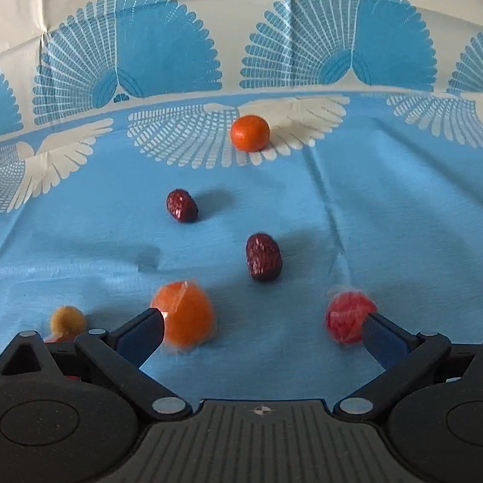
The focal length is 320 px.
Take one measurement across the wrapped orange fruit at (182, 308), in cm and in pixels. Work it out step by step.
Actual size ≈ 3.8 cm
Endpoints: (172, 282), (196, 345)
Size in pixels = sqrt((196 - 172)^2 + (345 - 282)^2) = 67 px
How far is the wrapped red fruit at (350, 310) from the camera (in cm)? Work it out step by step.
Actual size ≈ 3.0 cm
Endpoints: (335, 340), (360, 292)
Size in pixels = sqrt((360 - 335)^2 + (340 - 292)^2) = 54 px
Distance from the camera = focal length * actual size / size in pixels = 320 * 3.0 / 54 = 17.8 cm
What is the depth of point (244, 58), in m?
0.35
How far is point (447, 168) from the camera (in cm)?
25.9
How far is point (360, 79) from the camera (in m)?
0.37
